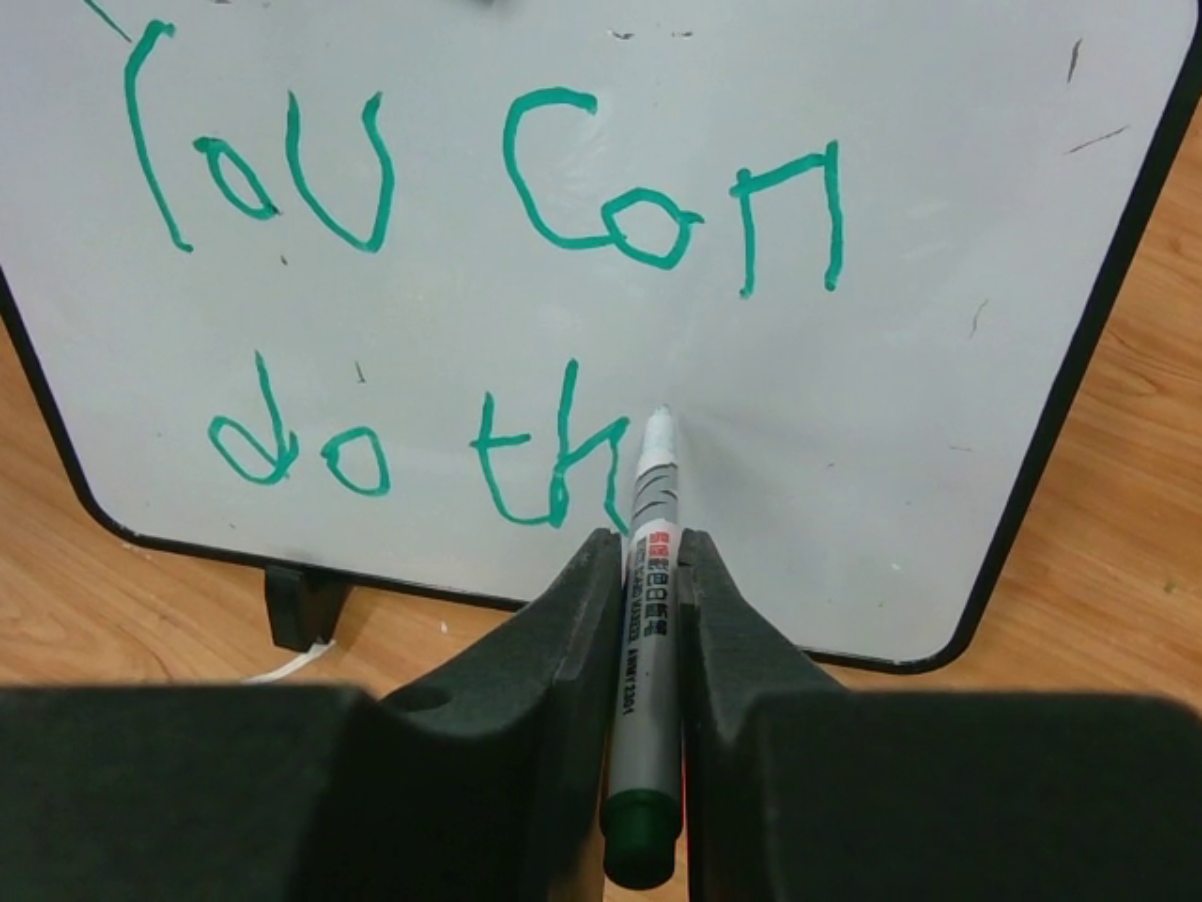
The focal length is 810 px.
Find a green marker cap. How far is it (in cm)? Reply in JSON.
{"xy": [641, 822], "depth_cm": 9.4}
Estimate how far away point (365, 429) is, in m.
0.237
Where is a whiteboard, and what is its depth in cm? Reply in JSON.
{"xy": [385, 235], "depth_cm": 20.3}
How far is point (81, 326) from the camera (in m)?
0.229
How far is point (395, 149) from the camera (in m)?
0.190
